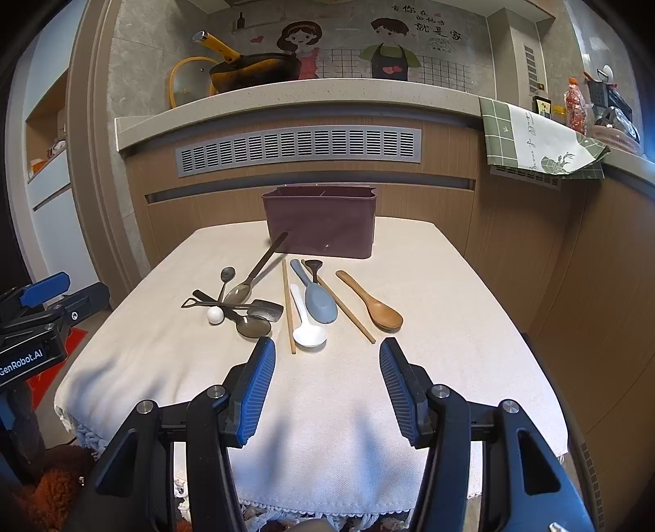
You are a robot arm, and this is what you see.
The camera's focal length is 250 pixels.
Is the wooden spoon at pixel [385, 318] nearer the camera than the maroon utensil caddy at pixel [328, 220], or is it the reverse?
the wooden spoon
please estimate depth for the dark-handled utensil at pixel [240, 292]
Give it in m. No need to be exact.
~0.32 m
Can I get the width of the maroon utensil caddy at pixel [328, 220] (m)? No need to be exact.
~0.18 m
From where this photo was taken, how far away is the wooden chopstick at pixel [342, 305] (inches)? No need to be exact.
~12 in
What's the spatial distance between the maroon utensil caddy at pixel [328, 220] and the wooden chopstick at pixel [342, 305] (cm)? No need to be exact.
~15 cm
